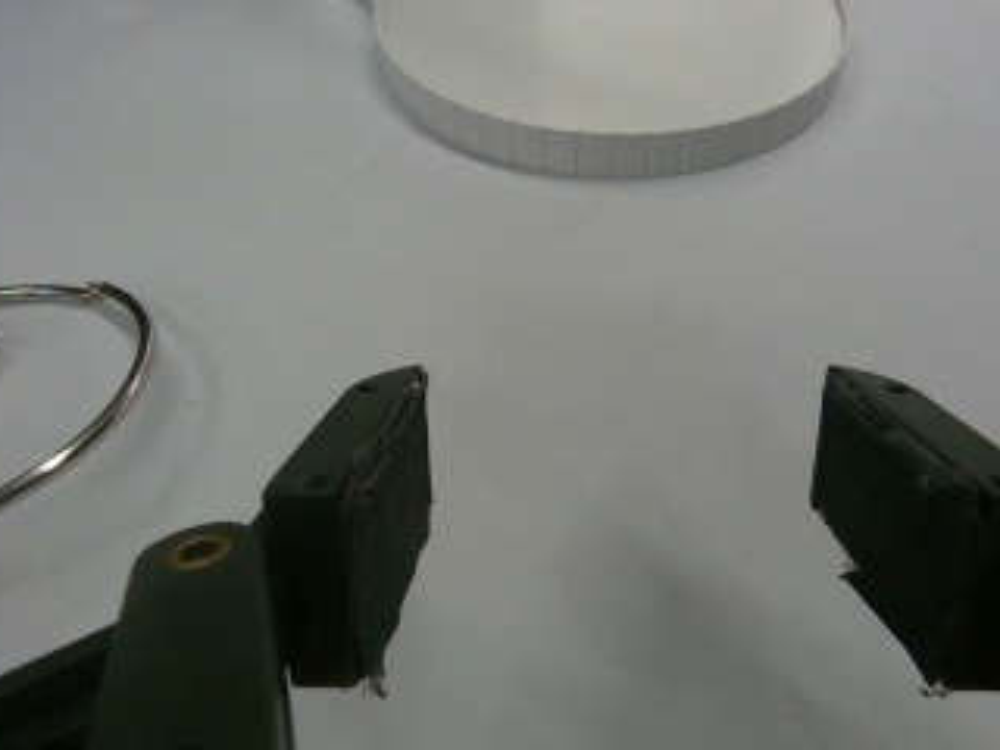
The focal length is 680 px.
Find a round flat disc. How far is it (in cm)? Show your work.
Pixel: (614, 79)
Edge pixels: (389, 90), (835, 90)
Apparent span = 835 - 389 = 446 px
True span ~ 14.9 cm
Depth = focal length * true span / apparent span = 680 * 14.9 / 446 = 22.7 cm
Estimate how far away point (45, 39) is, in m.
0.257
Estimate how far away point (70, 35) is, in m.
0.258
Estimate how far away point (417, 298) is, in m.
0.179
